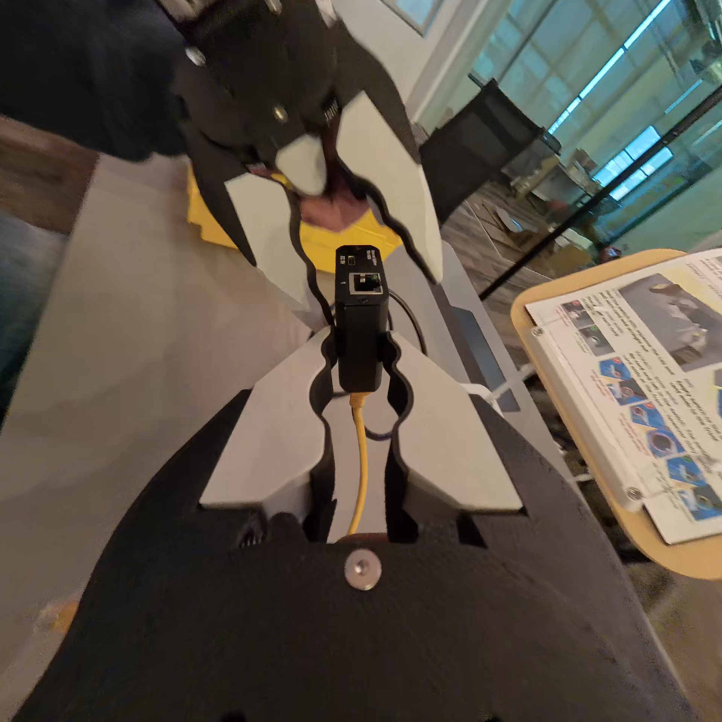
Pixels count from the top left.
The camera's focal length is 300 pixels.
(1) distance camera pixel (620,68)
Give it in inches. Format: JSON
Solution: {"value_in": 178.0}
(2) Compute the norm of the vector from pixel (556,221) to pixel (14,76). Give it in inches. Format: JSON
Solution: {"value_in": 204.3}
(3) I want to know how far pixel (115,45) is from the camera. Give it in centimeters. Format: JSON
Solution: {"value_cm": 17.8}
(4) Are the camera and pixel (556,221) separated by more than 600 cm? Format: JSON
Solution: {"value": false}
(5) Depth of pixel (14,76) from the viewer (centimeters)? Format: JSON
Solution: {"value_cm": 19.0}
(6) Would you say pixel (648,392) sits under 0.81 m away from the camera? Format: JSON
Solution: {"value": true}
